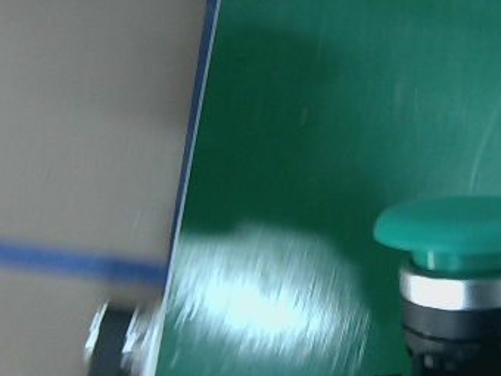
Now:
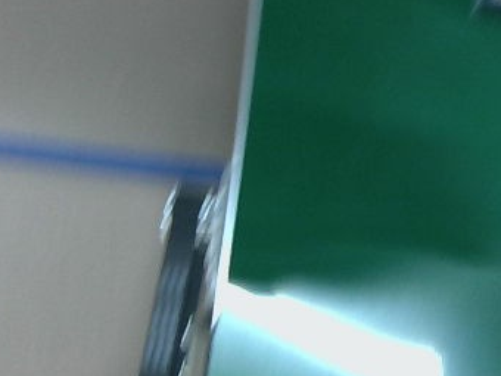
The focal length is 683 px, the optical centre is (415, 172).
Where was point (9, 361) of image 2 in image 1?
out of view
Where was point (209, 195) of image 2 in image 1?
[138, 314]
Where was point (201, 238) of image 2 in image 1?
[127, 359]
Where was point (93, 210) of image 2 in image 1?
[15, 304]
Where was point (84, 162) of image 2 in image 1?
[6, 257]
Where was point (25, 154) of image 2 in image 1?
out of view
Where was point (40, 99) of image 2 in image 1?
out of view
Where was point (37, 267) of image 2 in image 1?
out of view
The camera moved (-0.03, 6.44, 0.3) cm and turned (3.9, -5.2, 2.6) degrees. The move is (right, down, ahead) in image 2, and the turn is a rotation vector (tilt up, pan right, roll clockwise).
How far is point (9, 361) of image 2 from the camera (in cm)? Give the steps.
Same point in image 1: out of view, so can't triangulate
Depth by eye ≈ 28.7 cm
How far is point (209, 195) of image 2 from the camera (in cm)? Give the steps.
Same point in image 1: (138, 314)
Lens distortion: small
Without the rotation = (138, 314) rotated by (-3.9, 5.2, -2.6) degrees = (211, 369)
Shift in y = 369 - 195 = 174 px
Pixels from centre = 369 - 172 = 197 px
Depth = (focal length × move down - pixels from centre × move ahead) / shift = (683 × 6.44 - 197 × 0.3) / 174 = (4398.52 - 59.1) / 174 = 4339.42 / 174 = 24.9 cm
